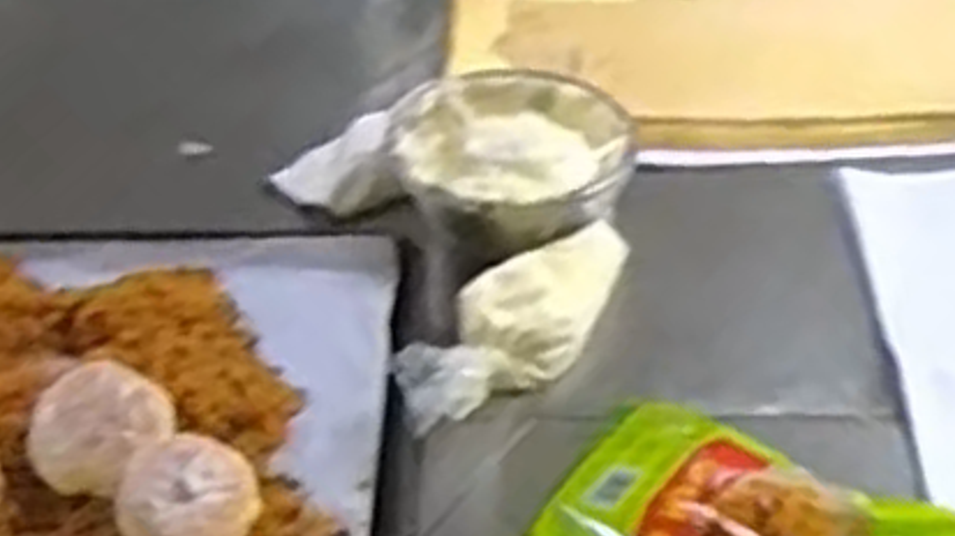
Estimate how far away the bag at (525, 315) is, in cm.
114.6
